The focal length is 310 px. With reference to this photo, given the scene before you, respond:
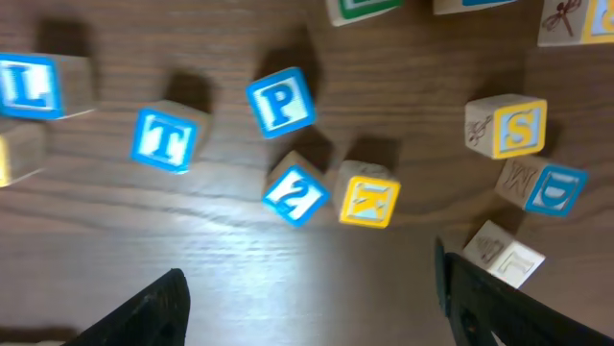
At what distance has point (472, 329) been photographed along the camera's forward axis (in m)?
0.076

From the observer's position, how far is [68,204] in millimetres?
206

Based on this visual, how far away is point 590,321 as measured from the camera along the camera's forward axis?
271 mm

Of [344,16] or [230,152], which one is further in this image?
[230,152]

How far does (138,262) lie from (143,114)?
12.2 centimetres

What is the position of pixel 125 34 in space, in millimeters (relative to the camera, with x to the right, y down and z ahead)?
(-100, -77, 173)

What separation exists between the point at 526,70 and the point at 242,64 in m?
0.175

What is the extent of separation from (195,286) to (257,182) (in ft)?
0.327

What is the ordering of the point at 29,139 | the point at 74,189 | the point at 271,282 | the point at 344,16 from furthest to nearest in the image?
the point at 271,282 → the point at 74,189 → the point at 29,139 → the point at 344,16

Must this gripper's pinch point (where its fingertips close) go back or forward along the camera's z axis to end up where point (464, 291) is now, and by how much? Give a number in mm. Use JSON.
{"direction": "back", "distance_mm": 19}

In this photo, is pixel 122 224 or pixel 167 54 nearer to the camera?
pixel 167 54

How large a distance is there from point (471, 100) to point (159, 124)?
0.187m

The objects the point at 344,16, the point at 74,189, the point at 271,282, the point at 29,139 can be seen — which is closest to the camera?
the point at 344,16

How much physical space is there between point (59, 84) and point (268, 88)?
0.336ft

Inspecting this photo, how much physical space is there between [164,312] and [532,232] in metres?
0.262

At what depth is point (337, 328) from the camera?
0.259 metres

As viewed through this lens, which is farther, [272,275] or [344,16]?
[272,275]

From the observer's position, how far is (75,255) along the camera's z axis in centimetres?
22.0

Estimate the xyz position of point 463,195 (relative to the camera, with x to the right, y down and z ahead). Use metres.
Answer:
(0.114, 0.017, 0.221)

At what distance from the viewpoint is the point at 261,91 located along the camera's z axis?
159mm

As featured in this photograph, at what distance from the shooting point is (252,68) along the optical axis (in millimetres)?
183

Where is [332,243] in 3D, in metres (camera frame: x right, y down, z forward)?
(0.021, 0.053, 0.229)

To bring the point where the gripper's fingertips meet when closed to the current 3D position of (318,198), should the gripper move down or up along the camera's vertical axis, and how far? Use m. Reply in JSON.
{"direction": "up", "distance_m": 0.019}

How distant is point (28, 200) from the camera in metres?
0.203

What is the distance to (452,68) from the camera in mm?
190

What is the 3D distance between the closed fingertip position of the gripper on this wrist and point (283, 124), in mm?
93

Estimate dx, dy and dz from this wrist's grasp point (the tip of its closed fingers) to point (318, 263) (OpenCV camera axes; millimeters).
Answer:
(11, 34, 140)
